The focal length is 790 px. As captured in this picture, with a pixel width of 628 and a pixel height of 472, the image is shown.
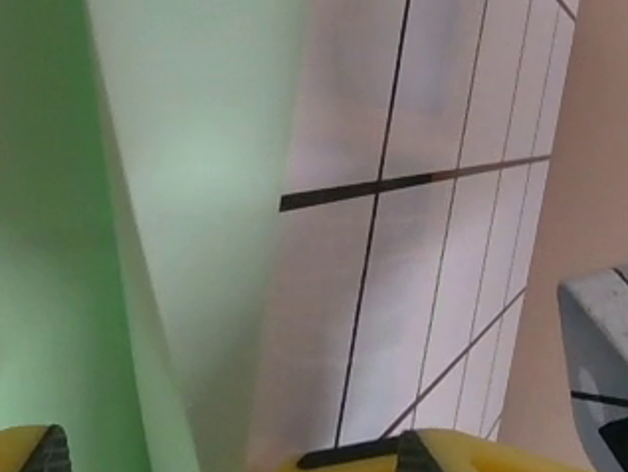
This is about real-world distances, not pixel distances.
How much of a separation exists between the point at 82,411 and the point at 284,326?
77mm

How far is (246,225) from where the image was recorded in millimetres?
165

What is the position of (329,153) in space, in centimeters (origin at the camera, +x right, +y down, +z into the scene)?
(0.4, -2.1, 20.0)

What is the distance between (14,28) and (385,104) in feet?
0.491

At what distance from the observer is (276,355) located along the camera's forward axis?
0.641ft

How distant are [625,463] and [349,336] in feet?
0.329

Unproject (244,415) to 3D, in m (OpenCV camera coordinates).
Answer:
(-0.016, 0.041, 0.185)

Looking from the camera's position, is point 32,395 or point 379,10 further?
point 379,10

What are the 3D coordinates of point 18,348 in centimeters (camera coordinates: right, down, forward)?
(-4.2, 1.6, 10.8)

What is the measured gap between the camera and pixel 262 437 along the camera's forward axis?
0.198 metres

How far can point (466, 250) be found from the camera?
0.386m

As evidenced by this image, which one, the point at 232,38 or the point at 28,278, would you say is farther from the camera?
the point at 232,38

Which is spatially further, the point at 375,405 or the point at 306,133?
the point at 375,405

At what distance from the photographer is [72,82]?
0.106 m

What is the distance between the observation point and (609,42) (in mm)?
632

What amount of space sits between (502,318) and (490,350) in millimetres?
35

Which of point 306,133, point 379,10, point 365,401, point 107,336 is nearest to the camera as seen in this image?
point 107,336

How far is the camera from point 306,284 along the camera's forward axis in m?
0.204

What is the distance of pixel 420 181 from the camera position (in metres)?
0.285

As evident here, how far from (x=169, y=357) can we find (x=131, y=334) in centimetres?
1.1

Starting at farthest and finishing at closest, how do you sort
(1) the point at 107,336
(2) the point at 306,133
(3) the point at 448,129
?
(3) the point at 448,129
(2) the point at 306,133
(1) the point at 107,336

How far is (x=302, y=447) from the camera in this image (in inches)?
8.93

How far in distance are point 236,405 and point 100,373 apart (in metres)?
0.057
